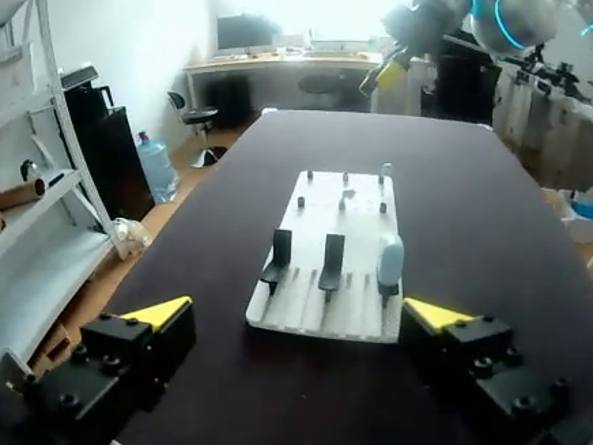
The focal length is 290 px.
depth from camera for the spot at column 208, row 391
Use centimetres.

22 cm

Calculate the distance from the spot at column 306, row 417 to the spot at column 174, row 27. Use centimetres.

276 cm

What is the Euclidean distance between the spot at column 237, row 71 and the spot at column 532, row 102? Use centimetres.

257 cm

Say whether the spot at column 342, row 19 sits closer to the lens than the spot at column 237, row 71 does. Return a boolean.

true

Is the spot at column 174, row 27 in front of the spot at column 306, row 417, as seen from the camera? Return a boolean.

false

Could you tell me how far apart the spot at column 342, row 19 and the spot at column 320, row 432 really are? Use centimetres.

263 cm

